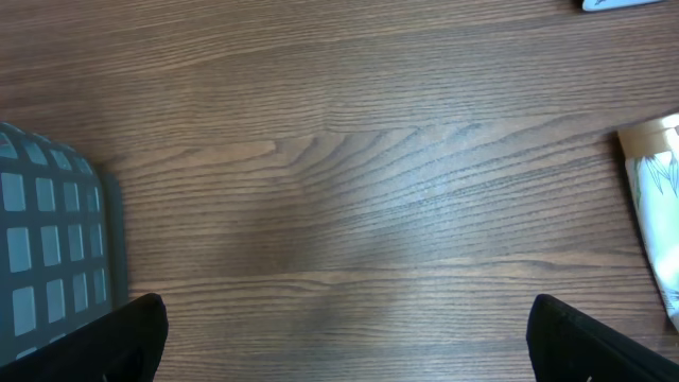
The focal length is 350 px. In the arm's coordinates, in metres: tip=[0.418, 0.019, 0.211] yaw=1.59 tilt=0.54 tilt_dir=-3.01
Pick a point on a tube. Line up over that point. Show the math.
Tube: at (649, 139)
Where the gripper would land: (355, 249)
Error right in the image: about 0.237 m
Error up in the image: about 0.093 m
Image right, in the arm's axes = (cos(yaw), sin(yaw)) = (cos(1.59), sin(1.59)) = (-0.019, 1.000)
Image up, in the arm's axes = (-sin(yaw), cos(yaw)) = (-1.000, -0.019)
Move = error right * image right + error up * image up = 0.237 * (-0.019, 1.000) + 0.093 * (-1.000, -0.019) = (-0.098, 0.235) m
Goal = tip + move = (0.418, 0.019) + (-0.098, 0.235) = (0.320, 0.254) m
Distance to move = sqrt((-0.098)^2 + 0.235^2) = 0.255 m
Lined up to begin with (within 0.02 m)? 0.255 >= 0.02, so no
